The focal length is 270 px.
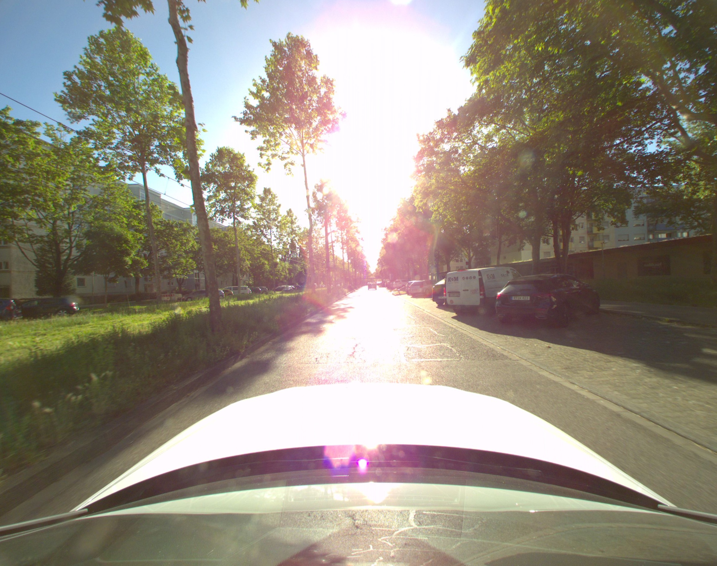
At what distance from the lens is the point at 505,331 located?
7.40m

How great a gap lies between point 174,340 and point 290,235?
50.6 metres

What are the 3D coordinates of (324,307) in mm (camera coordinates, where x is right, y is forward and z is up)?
(-2337, 15851, -1495)

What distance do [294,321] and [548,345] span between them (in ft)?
25.7

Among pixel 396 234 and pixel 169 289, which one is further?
pixel 169 289

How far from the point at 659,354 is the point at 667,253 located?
1314 inches

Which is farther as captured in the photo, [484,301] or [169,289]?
[169,289]

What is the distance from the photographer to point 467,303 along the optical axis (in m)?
10.7

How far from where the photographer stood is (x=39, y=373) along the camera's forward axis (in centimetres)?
435

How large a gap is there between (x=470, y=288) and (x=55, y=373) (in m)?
10.8

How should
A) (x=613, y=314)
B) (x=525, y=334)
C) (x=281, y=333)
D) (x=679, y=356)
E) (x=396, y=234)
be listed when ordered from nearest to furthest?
(x=679, y=356) < (x=525, y=334) < (x=281, y=333) < (x=613, y=314) < (x=396, y=234)

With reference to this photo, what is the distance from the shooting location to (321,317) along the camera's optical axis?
11885 millimetres

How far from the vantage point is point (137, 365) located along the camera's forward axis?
14.7 ft

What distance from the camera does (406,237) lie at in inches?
1647

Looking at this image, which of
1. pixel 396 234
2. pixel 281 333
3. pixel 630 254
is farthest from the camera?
pixel 396 234

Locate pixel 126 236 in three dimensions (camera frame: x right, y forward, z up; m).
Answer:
(-22.39, 25.36, 4.23)

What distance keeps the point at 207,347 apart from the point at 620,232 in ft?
241

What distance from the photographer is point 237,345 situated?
546 cm

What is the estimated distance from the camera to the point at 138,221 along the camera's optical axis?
36243 millimetres

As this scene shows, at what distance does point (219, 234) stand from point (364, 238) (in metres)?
27.2

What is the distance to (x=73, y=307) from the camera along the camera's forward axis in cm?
2072

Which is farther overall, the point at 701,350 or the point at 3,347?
the point at 3,347

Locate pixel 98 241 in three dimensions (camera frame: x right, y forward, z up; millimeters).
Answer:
(-23561, 23845, 3456)
